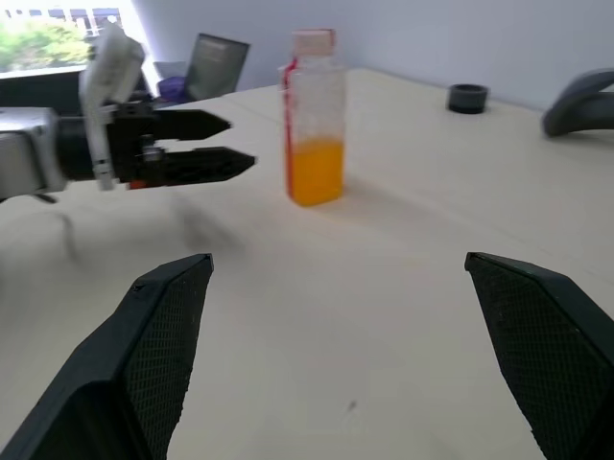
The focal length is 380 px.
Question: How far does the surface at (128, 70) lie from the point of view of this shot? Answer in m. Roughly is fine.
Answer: 0.27 m

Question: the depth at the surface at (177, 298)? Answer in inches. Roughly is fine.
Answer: 3 in

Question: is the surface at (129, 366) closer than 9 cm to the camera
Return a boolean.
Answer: true

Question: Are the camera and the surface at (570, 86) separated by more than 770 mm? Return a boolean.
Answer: false

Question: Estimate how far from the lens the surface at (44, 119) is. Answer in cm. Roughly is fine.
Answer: 27 cm

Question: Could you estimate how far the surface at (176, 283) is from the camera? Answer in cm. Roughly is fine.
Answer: 8 cm

